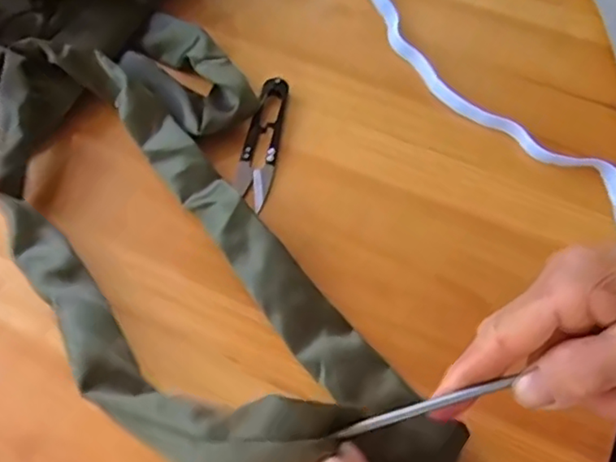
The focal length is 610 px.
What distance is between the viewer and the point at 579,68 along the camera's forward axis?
17.00 inches

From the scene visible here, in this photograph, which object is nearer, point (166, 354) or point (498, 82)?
point (166, 354)

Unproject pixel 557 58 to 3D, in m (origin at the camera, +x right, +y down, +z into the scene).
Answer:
(0.184, -0.128, 0.437)

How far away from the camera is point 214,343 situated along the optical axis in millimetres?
336

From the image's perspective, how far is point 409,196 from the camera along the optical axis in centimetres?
37.7

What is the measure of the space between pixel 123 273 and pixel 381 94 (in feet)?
0.681

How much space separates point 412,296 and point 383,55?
0.192 metres

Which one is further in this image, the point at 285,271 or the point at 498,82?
the point at 498,82

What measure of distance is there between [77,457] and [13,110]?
20.4 cm

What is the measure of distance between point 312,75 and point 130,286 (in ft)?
0.630

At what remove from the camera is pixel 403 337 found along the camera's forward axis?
33.5cm

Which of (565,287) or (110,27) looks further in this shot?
(110,27)

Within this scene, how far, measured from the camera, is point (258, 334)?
33.6 centimetres

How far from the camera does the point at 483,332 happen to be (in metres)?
0.234

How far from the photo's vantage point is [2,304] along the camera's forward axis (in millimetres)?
347

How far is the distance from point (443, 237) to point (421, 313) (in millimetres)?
52

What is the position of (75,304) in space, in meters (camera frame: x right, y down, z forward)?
(-0.112, 0.036, 0.303)

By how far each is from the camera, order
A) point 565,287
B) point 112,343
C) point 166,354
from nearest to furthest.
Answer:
point 565,287
point 112,343
point 166,354

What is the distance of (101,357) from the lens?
285 millimetres

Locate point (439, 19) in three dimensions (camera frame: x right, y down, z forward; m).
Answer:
(0.101, -0.162, 0.458)

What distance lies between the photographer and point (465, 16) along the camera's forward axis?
456 millimetres

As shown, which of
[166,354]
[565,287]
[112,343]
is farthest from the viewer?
[166,354]

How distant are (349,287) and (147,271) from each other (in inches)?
4.51
